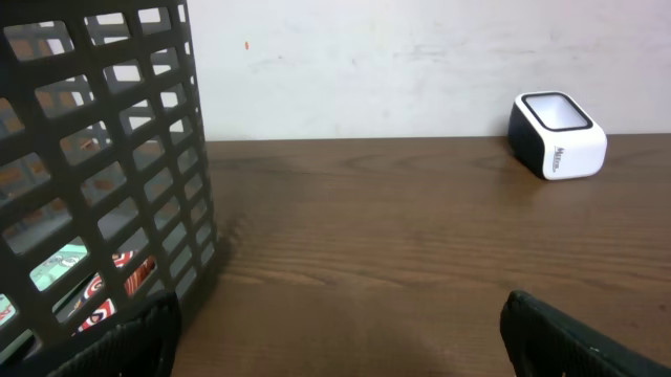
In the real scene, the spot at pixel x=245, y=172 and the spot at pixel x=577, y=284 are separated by 44.3 centimeters, point to point.
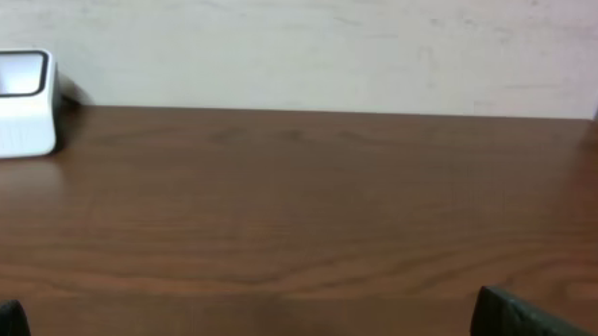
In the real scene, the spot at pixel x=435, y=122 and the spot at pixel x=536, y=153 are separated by 12.5 centimeters, point to point.
